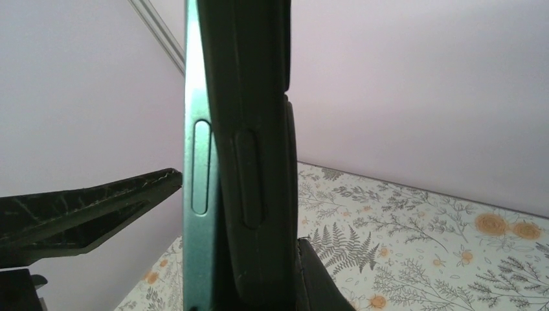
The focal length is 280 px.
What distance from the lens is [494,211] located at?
432 mm

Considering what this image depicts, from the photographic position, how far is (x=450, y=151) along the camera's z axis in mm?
421

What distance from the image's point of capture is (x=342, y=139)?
0.557 m

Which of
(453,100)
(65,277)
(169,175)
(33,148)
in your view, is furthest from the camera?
(65,277)

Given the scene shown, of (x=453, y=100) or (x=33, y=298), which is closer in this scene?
(x=33, y=298)

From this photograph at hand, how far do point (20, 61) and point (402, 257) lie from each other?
752mm

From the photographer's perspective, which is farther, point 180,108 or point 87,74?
point 180,108

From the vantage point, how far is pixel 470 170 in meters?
0.426

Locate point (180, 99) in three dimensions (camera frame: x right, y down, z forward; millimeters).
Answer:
(-248, -153, 726)

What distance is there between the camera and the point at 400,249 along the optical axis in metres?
0.455

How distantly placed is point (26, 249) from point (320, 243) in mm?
478

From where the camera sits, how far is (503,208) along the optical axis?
42.9 cm

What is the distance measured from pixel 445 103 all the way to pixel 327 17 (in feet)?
0.640

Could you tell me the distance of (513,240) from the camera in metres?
0.393

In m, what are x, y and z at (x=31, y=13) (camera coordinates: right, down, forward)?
(-0.444, -0.263, 0.502)

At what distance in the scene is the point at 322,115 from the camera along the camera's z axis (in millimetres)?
537

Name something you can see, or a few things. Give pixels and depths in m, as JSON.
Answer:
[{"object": "black case", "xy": [249, 155], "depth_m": 0.043}]

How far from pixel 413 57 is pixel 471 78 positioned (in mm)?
70
